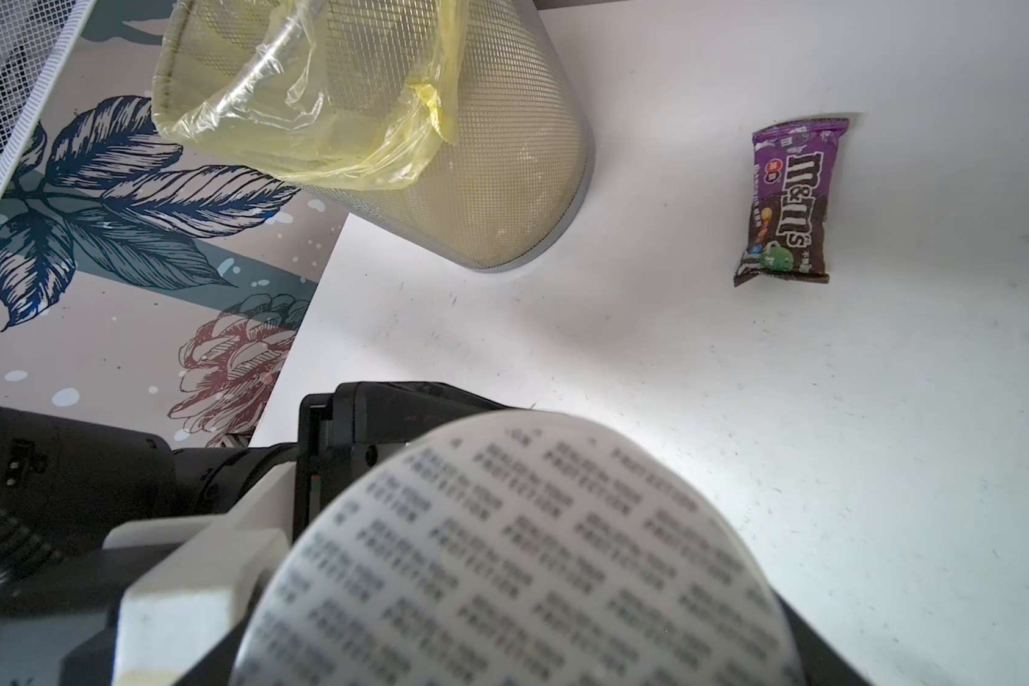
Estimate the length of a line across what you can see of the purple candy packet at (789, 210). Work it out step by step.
Physical size ≈ 12.1 cm
Edge pixels: (781, 277), (802, 119)
Size in the image = √((802 − 781)² + (277 − 119)²) = 159 px
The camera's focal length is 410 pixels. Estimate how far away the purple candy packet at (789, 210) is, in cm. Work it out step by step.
Depth = focal length × physical size / size in the image = 410 × 12.1 / 159 = 31.2 cm
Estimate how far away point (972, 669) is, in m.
0.22
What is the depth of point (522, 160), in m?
0.34
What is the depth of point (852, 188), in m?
0.30
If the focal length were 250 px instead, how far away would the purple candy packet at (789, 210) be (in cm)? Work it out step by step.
Depth = focal length × physical size / size in the image = 250 × 12.1 / 159 = 19.0 cm
